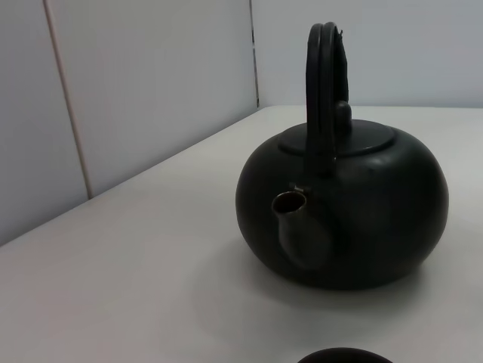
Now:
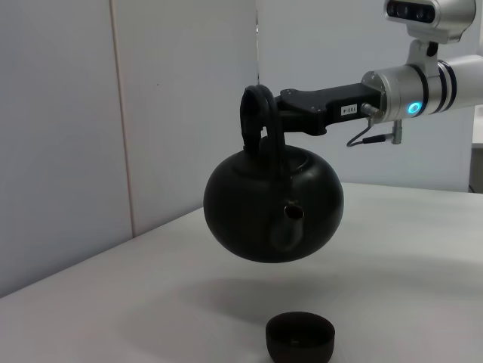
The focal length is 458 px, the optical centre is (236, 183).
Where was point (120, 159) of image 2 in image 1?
[54, 90]
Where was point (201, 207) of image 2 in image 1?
[183, 150]
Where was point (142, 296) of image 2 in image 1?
[87, 301]
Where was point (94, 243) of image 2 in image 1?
[28, 214]
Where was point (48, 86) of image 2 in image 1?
out of view
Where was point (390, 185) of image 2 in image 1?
[425, 105]
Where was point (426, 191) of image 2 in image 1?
[475, 110]
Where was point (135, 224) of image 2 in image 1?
[90, 180]
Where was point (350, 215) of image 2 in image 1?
hidden
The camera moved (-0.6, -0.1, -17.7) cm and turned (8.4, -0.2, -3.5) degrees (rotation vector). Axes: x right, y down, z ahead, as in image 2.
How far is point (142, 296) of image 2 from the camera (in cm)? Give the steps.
Match in image 1: (87, 301)
Lens distortion: small
Corrected for the turn = (87, 301) rotated by (-8.4, 0.2, 3.5) degrees = (72, 366)
Disparity in x = 72 - 142 = -70 px
Pixels from centre = 72 - 236 = -164 px
Depth = (focal length × move right - pixels from centre × move ahead) / disparity = (458 × (-0.6) - (-164) × (-17.7)) / (-70) = (-274.8 - 2902.8) / (-70) = -3177.6 / (-70) = 45.4 cm
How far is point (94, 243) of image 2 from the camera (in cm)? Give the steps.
Match in image 1: (28, 214)
Lens distortion: small
Corrected for the turn = (28, 214) rotated by (-8.4, 0.2, 3.5) degrees = (22, 269)
Disparity in x = 22 - 94 = -72 px
Pixels from centre = 22 - 236 = -214 px
Depth = (focal length × move right - pixels from centre × move ahead) / disparity = (458 × (-0.6) - (-214) × (-17.7)) / (-72) = (-274.8 - 3787.8) / (-72) = -4062.6 / (-72) = 56.4 cm
